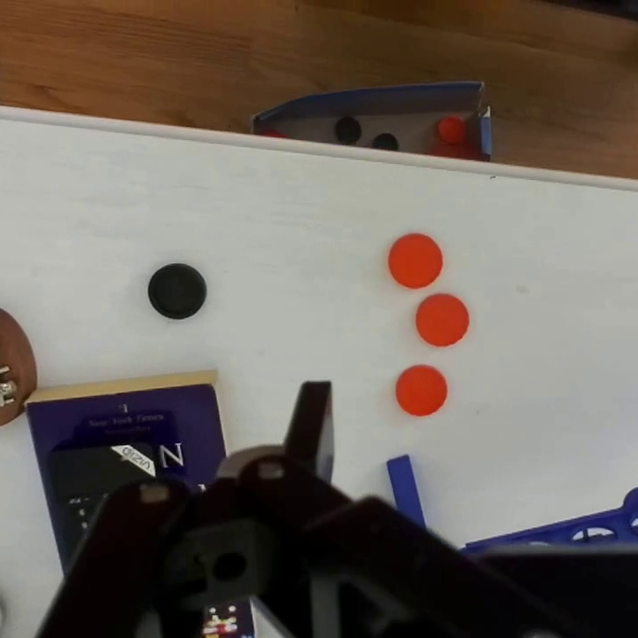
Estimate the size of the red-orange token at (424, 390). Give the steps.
Real span ~ 3.2 cm
Edge pixels: (395, 390), (447, 390)
Span in pixels = 447 - 395 = 52 px
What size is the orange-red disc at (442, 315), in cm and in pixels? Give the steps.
Real span ~ 3.2 cm
Edge pixels: (442, 293), (442, 346)
Span in pixels = 346 - 293 = 53 px
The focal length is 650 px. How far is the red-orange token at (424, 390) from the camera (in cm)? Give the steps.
Depth = focal length * real span / span in pixels = 650 * 3.2 / 52 = 40.0 cm
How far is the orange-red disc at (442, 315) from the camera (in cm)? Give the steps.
Depth = focal length * real span / span in pixels = 650 * 3.2 / 53 = 39.2 cm
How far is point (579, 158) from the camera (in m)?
0.997
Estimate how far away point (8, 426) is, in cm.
38.1
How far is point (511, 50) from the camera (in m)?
0.958
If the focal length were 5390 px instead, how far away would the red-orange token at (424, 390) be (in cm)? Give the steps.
Depth = focal length * real span / span in pixels = 5390 * 3.2 / 52 = 331.7 cm
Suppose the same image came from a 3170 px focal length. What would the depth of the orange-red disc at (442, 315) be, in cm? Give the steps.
Depth = focal length * real span / span in pixels = 3170 * 3.2 / 53 = 191.4 cm
